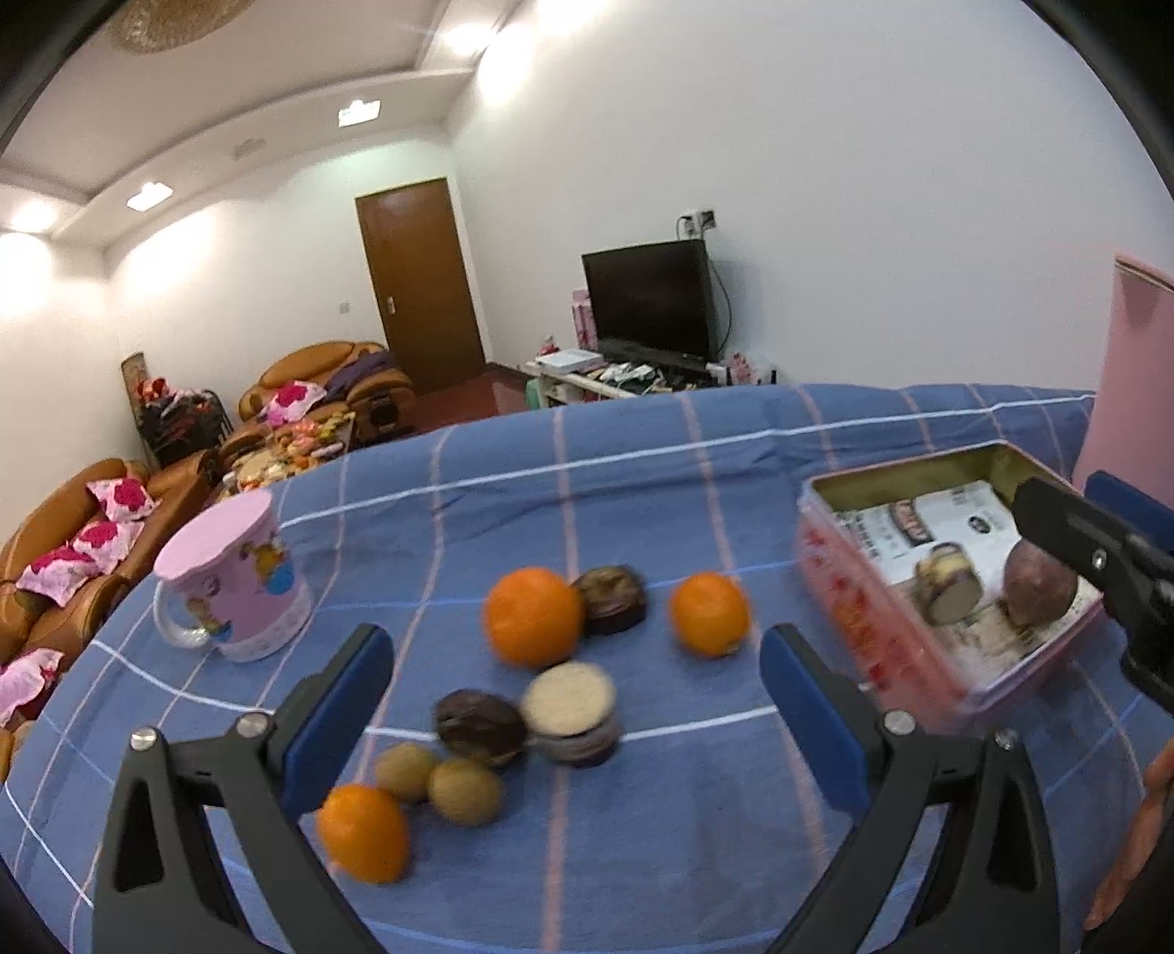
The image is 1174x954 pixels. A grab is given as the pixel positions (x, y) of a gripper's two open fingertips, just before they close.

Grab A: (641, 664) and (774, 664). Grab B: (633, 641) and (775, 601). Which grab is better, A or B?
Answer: B

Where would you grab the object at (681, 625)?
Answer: [[648, 625], [772, 627]]

